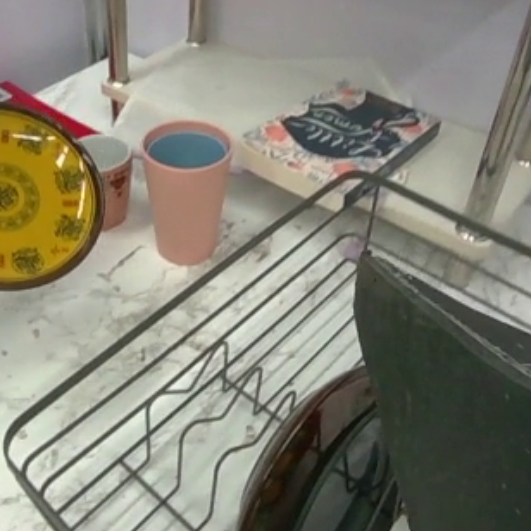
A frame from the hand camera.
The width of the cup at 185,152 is 7.1 cm.
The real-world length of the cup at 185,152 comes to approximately 14.3 cm.
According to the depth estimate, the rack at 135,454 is 51.7 cm from the camera.
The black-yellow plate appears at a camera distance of 50.1 cm.
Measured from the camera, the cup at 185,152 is 67.6 cm away.
